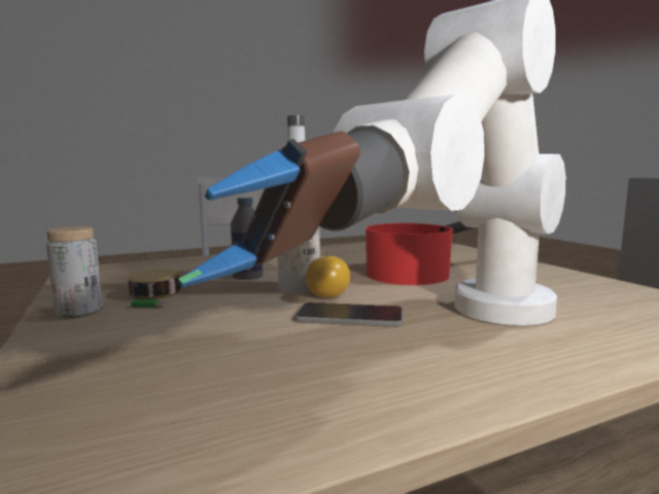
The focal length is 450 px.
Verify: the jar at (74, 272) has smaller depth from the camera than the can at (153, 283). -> Yes
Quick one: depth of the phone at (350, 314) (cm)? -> 64.3 cm
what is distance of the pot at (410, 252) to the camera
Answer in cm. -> 81.6 cm
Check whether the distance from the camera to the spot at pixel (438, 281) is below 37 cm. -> No
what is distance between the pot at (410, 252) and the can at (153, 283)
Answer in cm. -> 44.5 cm
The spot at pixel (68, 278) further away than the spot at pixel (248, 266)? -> Yes
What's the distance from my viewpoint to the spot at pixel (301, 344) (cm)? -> 55.8 cm
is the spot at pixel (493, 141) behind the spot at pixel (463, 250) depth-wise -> No
